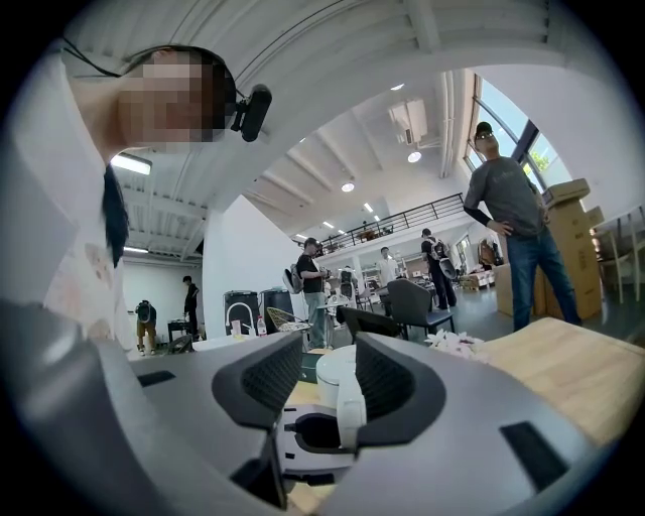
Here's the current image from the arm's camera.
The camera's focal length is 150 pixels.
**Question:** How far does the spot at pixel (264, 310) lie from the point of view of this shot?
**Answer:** about 293.6 centimetres

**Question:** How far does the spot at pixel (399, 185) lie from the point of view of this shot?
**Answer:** about 590.3 centimetres

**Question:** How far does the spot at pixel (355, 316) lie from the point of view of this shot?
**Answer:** about 111.3 centimetres

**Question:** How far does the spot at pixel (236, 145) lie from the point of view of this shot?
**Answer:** about 141.6 centimetres

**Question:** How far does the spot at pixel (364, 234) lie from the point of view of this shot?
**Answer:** about 686.1 centimetres

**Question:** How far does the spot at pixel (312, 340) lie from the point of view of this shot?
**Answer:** about 198.7 centimetres

